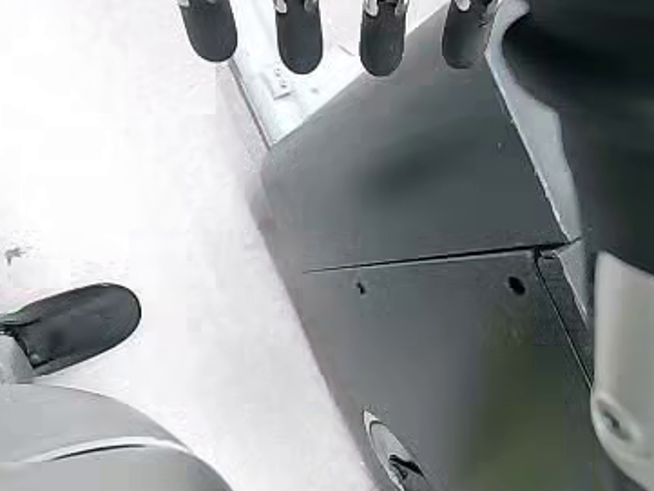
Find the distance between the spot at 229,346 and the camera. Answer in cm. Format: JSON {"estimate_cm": 59.4}
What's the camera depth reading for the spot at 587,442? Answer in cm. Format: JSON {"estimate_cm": 28.9}
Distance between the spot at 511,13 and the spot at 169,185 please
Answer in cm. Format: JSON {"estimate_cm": 44.5}
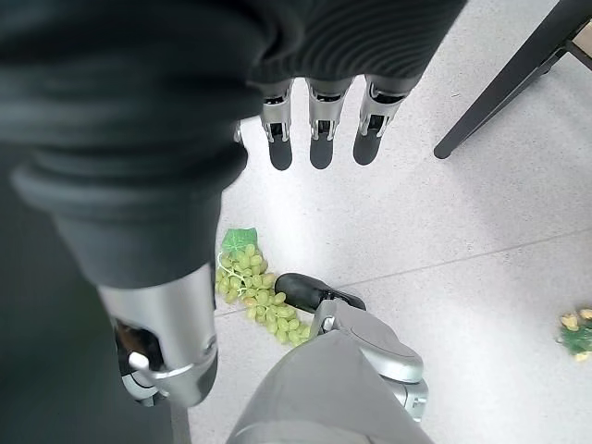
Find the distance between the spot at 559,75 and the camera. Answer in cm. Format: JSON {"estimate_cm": 57.9}
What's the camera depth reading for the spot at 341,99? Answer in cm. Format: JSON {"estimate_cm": 15.0}
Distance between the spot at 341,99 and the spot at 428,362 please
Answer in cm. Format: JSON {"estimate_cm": 53.7}
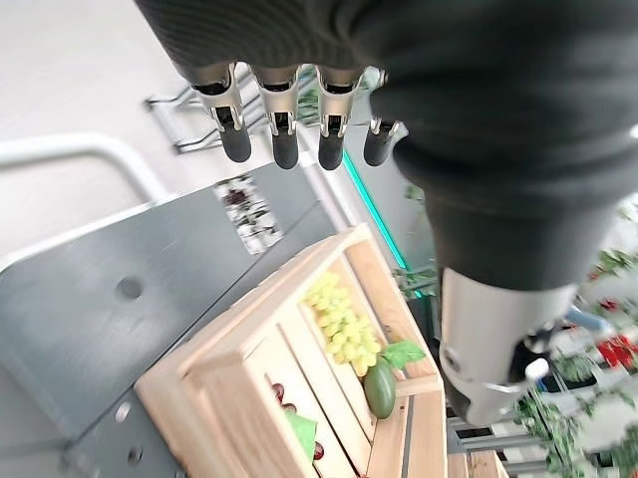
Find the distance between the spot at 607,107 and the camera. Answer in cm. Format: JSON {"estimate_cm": 4.7}
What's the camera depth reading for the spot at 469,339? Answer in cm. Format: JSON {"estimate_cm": 8.9}
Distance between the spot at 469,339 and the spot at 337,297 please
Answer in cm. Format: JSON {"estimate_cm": 48.6}
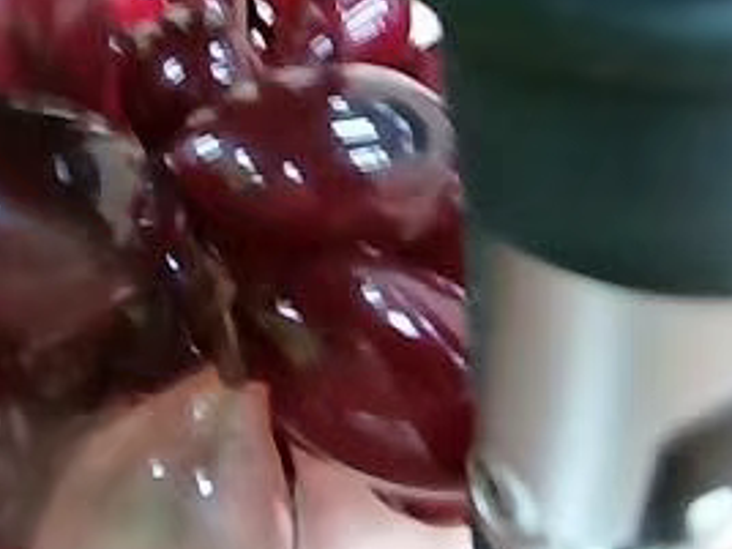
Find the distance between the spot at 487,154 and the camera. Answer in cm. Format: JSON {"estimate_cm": 6.9}
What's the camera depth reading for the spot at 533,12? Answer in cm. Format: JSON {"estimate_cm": 5.8}
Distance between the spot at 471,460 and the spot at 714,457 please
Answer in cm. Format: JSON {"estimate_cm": 2.2}
